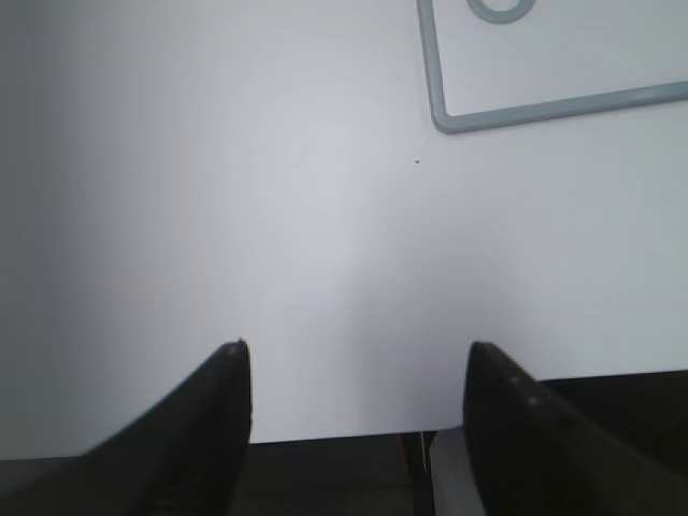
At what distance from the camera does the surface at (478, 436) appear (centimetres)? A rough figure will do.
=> 11
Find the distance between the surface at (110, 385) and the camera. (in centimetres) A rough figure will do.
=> 33
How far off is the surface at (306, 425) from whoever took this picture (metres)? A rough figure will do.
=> 0.32
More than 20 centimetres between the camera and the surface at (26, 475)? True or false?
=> true
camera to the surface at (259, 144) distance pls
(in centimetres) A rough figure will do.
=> 33
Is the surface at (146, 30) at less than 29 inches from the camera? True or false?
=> true
